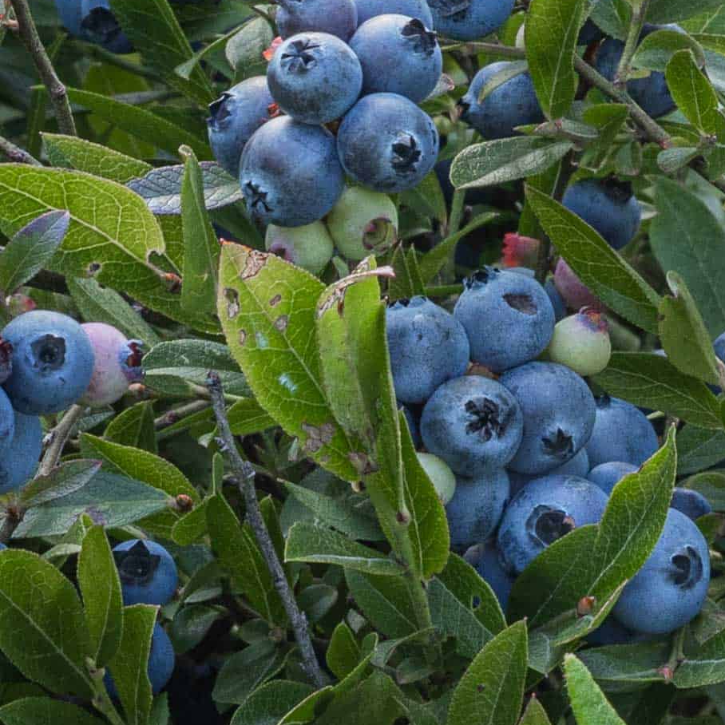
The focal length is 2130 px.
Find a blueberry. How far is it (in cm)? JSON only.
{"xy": [668, 580], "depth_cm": 24.6}
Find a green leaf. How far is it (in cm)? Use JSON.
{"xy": [275, 334], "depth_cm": 22.0}
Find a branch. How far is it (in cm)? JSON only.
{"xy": [262, 531], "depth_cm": 23.9}
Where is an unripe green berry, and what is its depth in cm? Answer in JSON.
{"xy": [362, 223], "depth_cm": 25.3}
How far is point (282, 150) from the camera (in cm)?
24.4
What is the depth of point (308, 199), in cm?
24.5
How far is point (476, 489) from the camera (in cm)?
24.9
